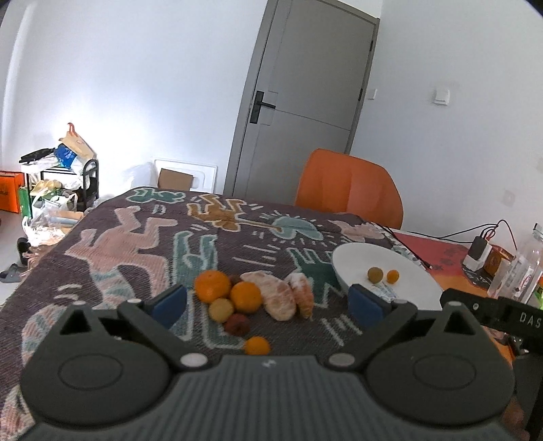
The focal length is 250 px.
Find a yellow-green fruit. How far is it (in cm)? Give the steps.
Location: (221, 308)
Endpoints: (212, 301), (228, 317)
Span in pixels = √((228 - 212)² + (317 - 301)²) = 23 px
Actual span ≈ 2.4 cm
Depth = focal length · actual span / span in pixels = 250 · 2.4 / 23 = 26.1 cm
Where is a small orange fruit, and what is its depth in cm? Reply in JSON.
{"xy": [212, 285], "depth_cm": 26.9}
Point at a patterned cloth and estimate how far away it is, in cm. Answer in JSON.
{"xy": [146, 241], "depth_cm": 35.9}
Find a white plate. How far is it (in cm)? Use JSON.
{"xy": [353, 259], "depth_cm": 41.2}
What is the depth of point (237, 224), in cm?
48.3
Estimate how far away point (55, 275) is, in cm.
22.7
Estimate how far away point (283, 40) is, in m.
1.420
